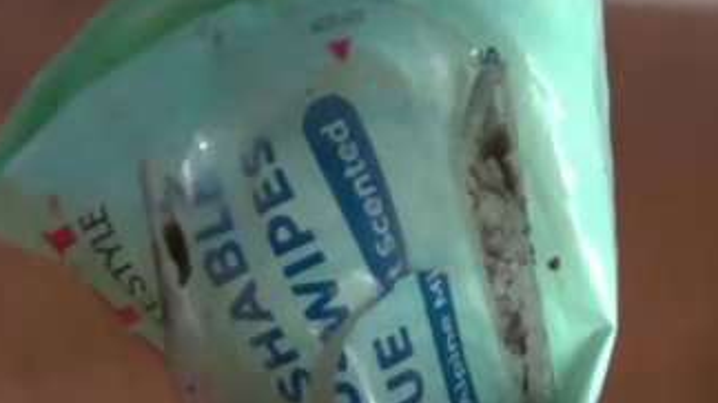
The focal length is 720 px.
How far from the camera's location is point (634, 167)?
598 millimetres

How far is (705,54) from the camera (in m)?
0.684

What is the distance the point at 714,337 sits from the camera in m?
0.541

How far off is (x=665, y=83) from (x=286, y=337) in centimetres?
66.2

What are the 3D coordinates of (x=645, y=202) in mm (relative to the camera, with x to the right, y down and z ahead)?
(242, 0, 584)

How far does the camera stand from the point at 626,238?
0.563m

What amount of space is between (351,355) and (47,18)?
20.35 inches

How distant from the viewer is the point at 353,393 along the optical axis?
0.068 meters

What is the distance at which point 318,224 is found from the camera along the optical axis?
0.073m

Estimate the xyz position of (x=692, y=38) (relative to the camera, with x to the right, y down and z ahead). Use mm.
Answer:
(328, -161, 688)

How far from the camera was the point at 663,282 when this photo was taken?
0.553 meters

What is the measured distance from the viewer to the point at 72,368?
16.80 inches

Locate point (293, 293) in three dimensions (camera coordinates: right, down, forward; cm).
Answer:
(-0.6, 0.9, 7.2)

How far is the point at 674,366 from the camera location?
20.49 inches

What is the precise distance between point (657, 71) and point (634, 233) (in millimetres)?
179
